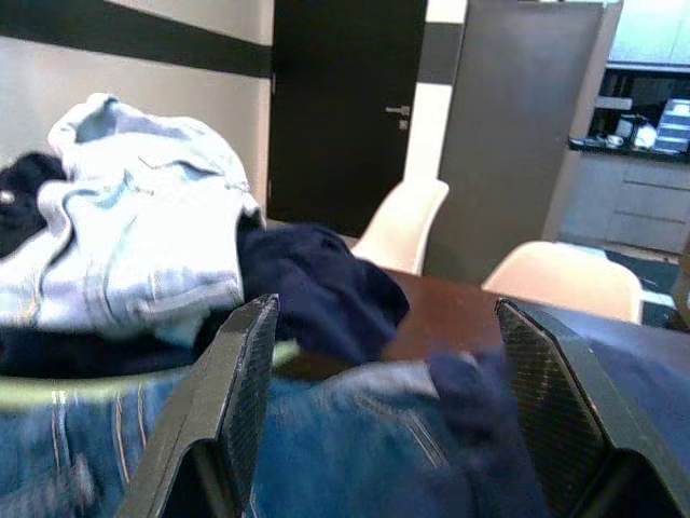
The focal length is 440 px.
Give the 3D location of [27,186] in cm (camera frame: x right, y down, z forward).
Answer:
(-26.5, -5.4, 35.8)

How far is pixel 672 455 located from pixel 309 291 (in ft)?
0.828

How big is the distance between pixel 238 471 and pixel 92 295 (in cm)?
18.3

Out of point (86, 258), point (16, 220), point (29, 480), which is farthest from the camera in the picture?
point (16, 220)

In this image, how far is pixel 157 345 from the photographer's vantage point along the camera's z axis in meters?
0.243

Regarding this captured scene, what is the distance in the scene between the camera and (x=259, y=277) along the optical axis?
291mm

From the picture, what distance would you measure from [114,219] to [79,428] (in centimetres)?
12.0

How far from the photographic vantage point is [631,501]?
67 millimetres

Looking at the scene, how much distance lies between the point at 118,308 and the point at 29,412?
7.0cm

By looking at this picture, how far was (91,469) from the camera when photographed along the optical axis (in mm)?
150

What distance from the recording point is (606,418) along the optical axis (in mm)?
70

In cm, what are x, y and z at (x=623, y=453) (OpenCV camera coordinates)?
(4.2, 3.1, 6.6)

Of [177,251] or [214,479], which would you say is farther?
[177,251]

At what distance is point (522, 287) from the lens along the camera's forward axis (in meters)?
0.787

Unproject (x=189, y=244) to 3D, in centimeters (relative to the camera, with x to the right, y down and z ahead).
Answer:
(-9.0, -0.4, 24.7)

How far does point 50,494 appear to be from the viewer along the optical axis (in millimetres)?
148

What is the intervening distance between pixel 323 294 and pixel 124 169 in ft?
0.552

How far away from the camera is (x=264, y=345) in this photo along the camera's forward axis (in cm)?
9.4

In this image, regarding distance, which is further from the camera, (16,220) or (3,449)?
(16,220)

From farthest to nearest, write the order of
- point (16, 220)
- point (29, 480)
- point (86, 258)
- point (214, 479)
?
point (16, 220)
point (86, 258)
point (29, 480)
point (214, 479)

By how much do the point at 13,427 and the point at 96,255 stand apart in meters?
0.090

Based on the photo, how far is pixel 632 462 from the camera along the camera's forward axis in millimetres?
66

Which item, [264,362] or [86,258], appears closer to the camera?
[264,362]
